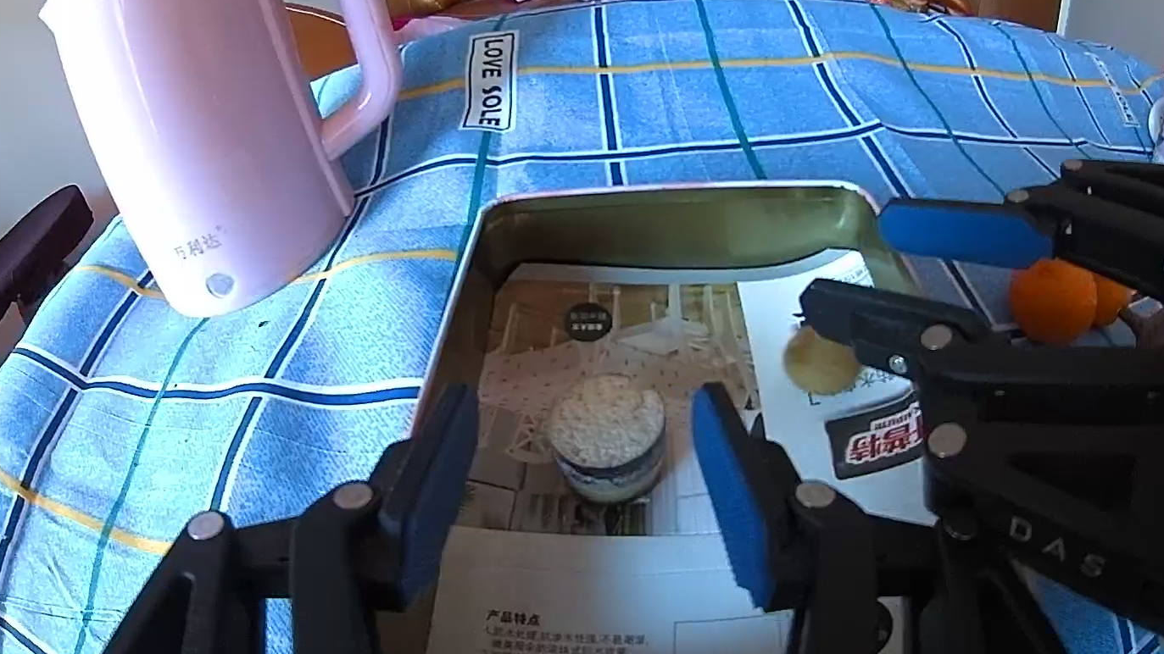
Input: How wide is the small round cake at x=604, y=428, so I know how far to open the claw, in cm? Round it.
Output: 3cm
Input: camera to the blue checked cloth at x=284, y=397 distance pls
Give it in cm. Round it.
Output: 18cm
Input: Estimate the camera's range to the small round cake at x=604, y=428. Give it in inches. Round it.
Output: 5in
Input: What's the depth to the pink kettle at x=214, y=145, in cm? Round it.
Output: 20cm
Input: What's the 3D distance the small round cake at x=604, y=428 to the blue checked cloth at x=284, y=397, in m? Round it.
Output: 0.13m
